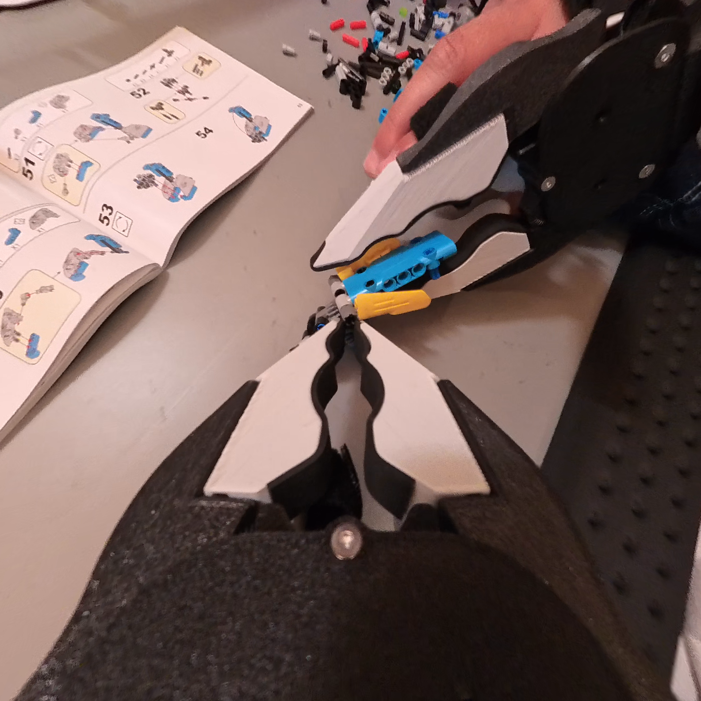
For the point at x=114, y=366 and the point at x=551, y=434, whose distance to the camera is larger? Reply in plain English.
The point at x=551, y=434 is deeper.
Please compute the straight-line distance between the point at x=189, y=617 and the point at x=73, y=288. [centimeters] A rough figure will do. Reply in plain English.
Estimated: 18 centimetres.
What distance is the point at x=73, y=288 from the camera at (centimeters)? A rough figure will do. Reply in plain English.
The depth is 15 centimetres.
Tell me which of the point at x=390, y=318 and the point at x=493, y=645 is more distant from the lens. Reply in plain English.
The farther one is the point at x=390, y=318.
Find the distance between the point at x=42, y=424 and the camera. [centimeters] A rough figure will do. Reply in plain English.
15 centimetres or so.
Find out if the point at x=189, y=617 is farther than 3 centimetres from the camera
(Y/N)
Y.
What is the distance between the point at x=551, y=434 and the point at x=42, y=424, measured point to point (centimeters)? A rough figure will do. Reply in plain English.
It comes to 30 centimetres.
